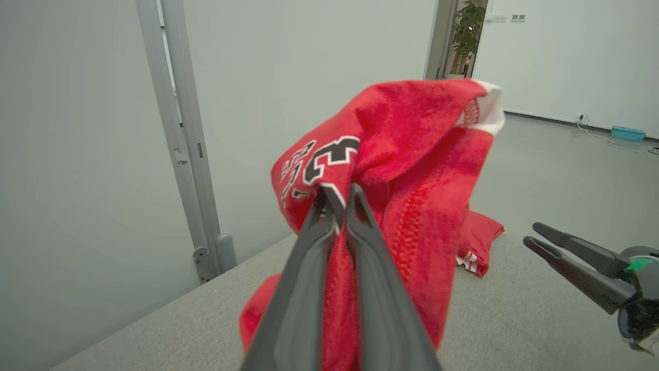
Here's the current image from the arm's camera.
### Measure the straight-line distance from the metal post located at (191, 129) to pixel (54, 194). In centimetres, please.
approx 26.0 cm

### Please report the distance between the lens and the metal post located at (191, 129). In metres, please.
0.549 m, roughly.

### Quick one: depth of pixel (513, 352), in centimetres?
30.0 cm, roughly.

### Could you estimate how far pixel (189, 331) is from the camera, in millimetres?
It's about 313 mm away.

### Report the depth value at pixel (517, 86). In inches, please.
Somewhere near 120.8 in.

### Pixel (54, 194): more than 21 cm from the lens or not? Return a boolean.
true

